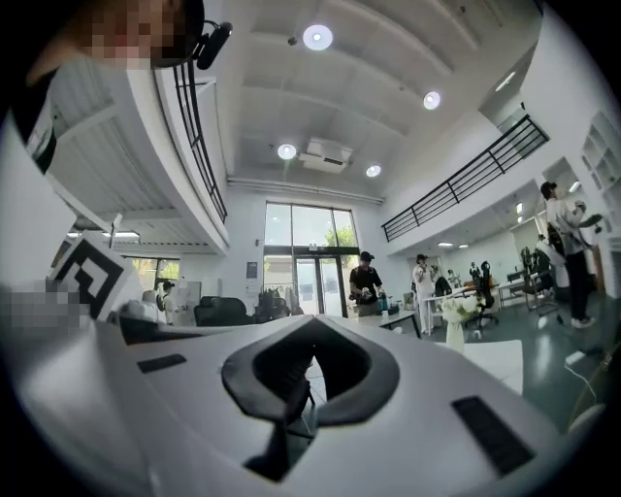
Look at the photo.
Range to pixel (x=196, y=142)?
5.4 ft

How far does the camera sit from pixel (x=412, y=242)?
13.7 ft

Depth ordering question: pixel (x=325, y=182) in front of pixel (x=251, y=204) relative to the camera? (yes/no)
No

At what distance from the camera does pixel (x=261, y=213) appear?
14.6 ft

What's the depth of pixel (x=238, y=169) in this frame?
14.5 ft

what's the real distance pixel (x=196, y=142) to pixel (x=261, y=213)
9.4 ft

